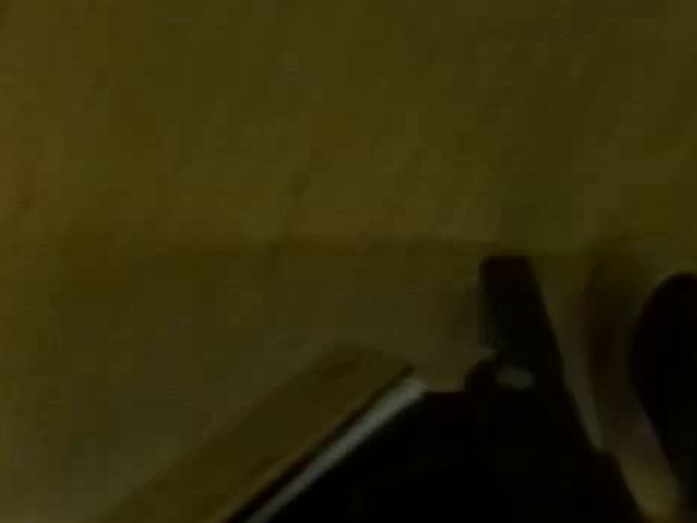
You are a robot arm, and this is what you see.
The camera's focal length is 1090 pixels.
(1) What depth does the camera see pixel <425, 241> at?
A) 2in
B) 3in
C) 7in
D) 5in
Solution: C
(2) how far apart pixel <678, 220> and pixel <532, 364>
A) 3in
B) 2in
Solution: B
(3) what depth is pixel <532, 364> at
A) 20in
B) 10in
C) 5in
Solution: C
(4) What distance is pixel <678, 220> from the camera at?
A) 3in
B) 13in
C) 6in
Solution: C
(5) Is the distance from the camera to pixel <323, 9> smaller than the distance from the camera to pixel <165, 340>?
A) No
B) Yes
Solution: B
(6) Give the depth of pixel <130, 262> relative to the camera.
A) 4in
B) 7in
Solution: B
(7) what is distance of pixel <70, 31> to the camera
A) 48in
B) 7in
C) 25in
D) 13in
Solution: B
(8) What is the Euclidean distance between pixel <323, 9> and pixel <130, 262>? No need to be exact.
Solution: 2in
